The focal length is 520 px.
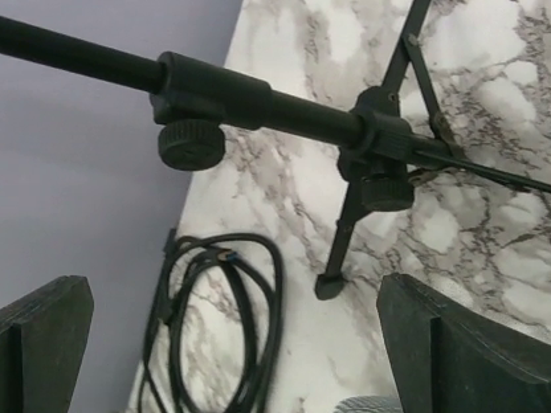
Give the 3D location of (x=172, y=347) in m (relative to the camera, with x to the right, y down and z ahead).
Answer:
(-0.096, 0.132, 0.480)

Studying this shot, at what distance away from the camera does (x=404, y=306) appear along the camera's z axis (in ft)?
0.43

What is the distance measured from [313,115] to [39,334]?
0.13 metres

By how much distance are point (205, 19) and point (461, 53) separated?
0.31 meters

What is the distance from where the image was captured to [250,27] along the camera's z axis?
1.494 ft

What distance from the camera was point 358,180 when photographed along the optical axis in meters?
0.23

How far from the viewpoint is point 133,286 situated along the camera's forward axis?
570 millimetres

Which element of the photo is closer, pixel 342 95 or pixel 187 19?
pixel 342 95

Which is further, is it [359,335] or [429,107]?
[359,335]

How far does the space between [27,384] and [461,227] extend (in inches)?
8.11

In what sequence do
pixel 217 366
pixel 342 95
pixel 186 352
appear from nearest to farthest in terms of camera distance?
pixel 342 95
pixel 217 366
pixel 186 352

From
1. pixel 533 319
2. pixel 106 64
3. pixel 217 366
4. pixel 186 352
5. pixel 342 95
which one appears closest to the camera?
pixel 106 64

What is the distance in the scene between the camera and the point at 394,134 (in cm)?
20.9

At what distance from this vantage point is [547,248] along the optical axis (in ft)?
0.71

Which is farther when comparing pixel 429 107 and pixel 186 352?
pixel 186 352

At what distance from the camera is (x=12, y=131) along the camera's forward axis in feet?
1.51

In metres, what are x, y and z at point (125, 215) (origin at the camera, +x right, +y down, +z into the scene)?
(-0.157, 0.009, 0.537)

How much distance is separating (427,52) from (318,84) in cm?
9.2

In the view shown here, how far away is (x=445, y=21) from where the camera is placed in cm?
27.9

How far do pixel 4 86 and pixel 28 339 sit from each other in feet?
1.34

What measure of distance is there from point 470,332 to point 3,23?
14.3 centimetres

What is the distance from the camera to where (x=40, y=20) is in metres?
0.44

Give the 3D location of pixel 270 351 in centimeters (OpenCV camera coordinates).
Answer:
(-0.3, 9.9, 35.3)
